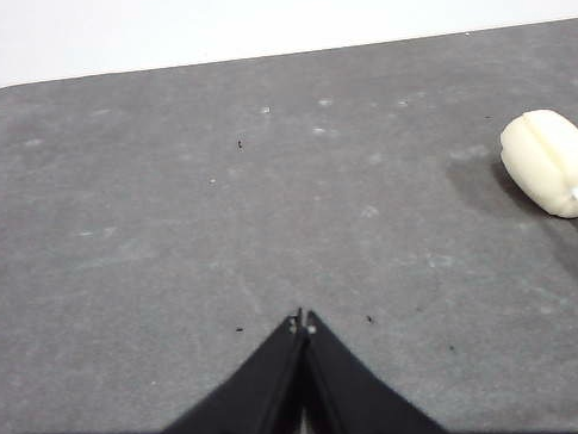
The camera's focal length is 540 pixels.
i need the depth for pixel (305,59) The depth is 71.5 cm.
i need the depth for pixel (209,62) The depth is 73.2 cm.
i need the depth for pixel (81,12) The depth is 68.1 cm.
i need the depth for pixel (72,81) The depth is 73.4 cm.
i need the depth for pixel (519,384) The depth is 24.9 cm.
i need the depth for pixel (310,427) The depth is 11.1 cm.
